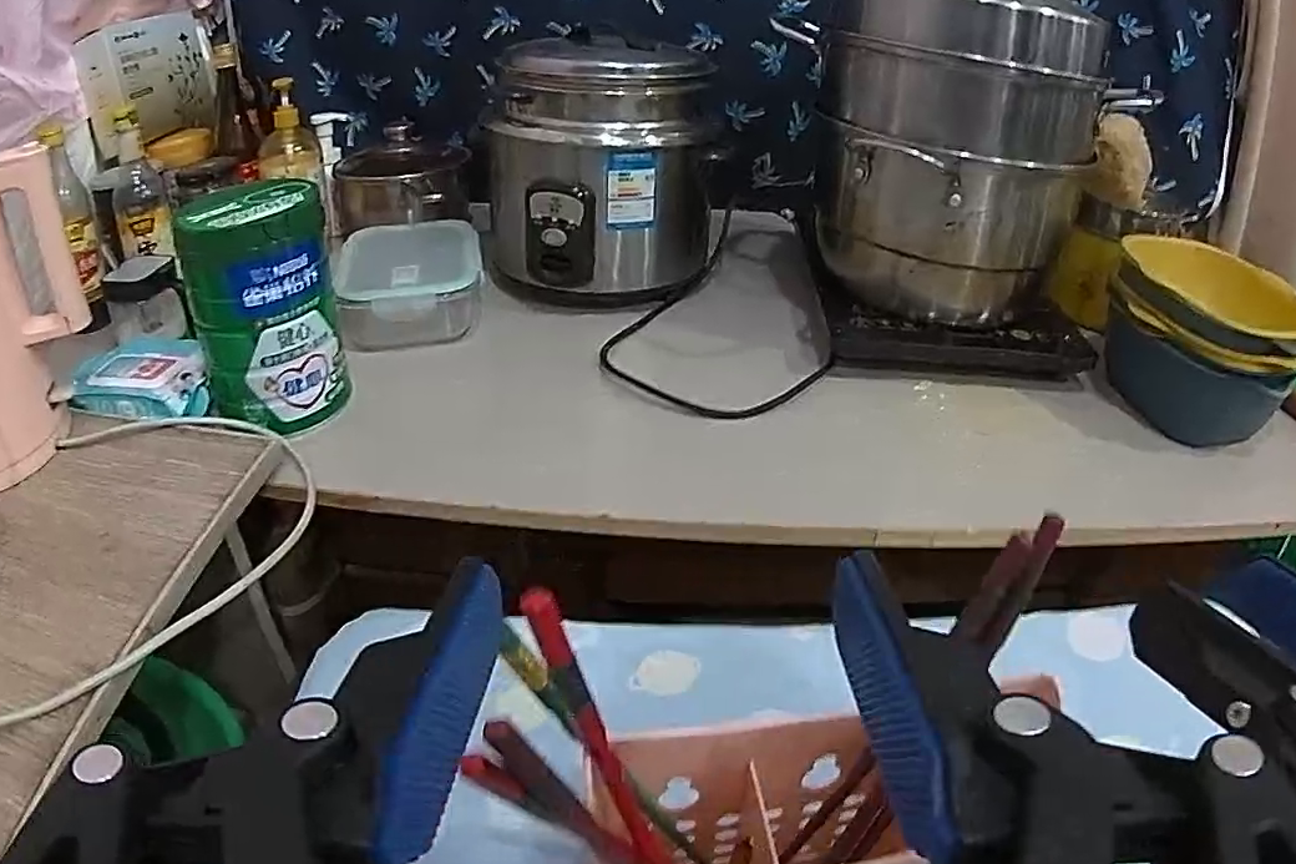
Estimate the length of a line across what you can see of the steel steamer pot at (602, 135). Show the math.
Actual size: about 23.0 cm
Edges: (490, 165), (715, 165)
Size in the image = 715 - 490 = 225 px
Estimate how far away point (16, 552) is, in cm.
38.3
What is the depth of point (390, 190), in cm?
88.0
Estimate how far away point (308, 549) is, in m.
0.71
